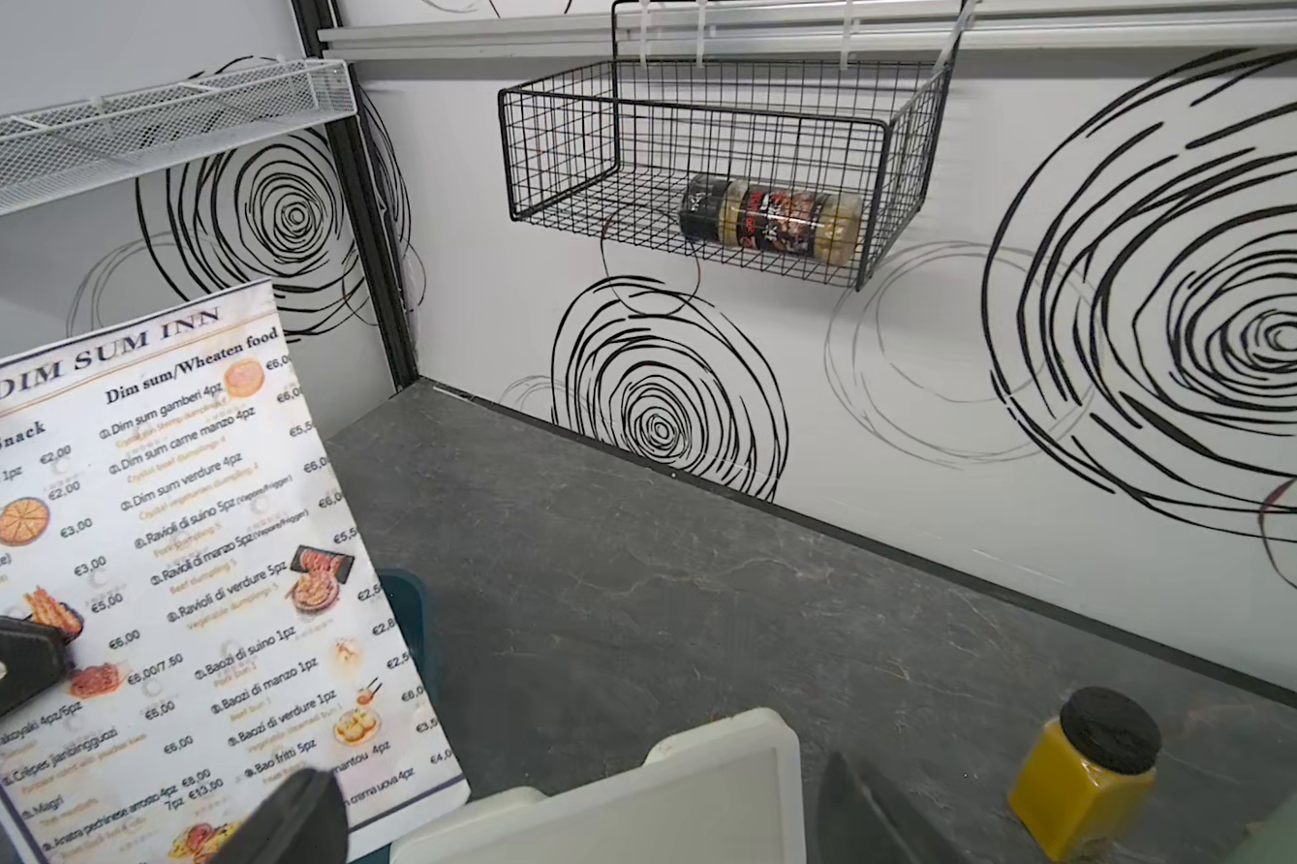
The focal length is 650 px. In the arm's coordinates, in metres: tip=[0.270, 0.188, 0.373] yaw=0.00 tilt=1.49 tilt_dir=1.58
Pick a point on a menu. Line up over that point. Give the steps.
Menu: at (106, 491)
Spot straight below the gripper: below the picture
Error right in the picture ~ -0.161 m
Error up in the picture ~ 0.115 m
Picture right, in the arm's axes = (cos(yaw), sin(yaw)) = (cos(0.00), sin(0.00)) = (1.000, 0.000)
Picture up, in the arm's axes = (-sin(yaw), cos(yaw)) = (0.000, 1.000)
Move = error right * picture right + error up * picture up = -0.161 * (1.000, 0.000) + 0.115 * (0.000, 1.000) = (-0.161, 0.115) m
Target = tip + move = (0.270, 0.188) + (-0.161, 0.115) = (0.109, 0.303) m
Length of the move = sqrt((-0.161)**2 + 0.115**2) = 0.198 m
Lined up before the move (within 0.02 m)? 0.198 >= 0.02, so no
